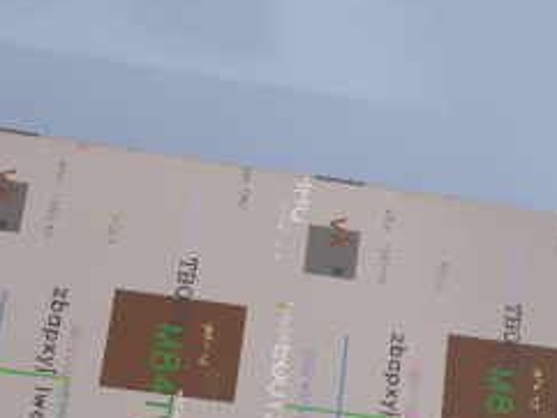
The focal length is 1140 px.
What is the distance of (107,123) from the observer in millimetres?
225

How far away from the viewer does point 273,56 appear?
23.2 centimetres

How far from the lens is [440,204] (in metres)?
0.205

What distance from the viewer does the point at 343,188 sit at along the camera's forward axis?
0.204m

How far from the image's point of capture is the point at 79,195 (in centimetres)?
19.9

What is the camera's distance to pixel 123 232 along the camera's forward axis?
198 mm

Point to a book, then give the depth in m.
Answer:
[162, 377], 0.193 m

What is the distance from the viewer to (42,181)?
19.9 cm
